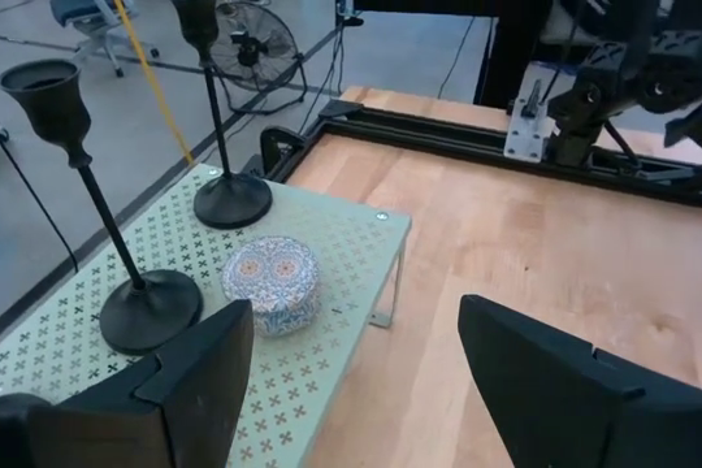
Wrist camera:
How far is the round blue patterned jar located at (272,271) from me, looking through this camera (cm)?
The depth is 26.8 centimetres.
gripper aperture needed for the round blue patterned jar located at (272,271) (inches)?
I'd say 2.3 inches.
